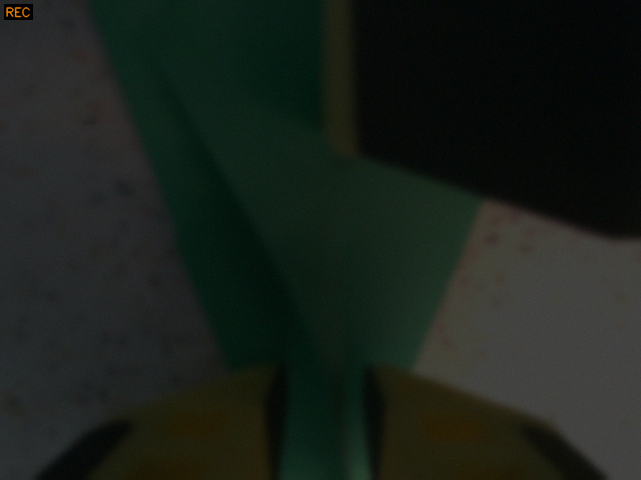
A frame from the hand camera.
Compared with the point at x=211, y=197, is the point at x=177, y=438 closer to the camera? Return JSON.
{"estimate": true}
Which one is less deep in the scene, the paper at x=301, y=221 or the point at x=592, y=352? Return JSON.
{"estimate": "paper at x=301, y=221"}
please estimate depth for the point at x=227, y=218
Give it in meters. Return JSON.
{"estimate_m": 0.092}
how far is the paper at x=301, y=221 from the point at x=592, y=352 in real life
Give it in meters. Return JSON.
{"estimate_m": 0.104}
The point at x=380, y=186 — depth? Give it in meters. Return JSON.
{"estimate_m": 0.102}
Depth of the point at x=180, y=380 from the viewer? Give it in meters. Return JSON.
{"estimate_m": 0.092}
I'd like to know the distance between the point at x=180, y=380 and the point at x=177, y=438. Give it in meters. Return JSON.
{"estimate_m": 0.032}
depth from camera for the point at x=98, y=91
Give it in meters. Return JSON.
{"estimate_m": 0.084}
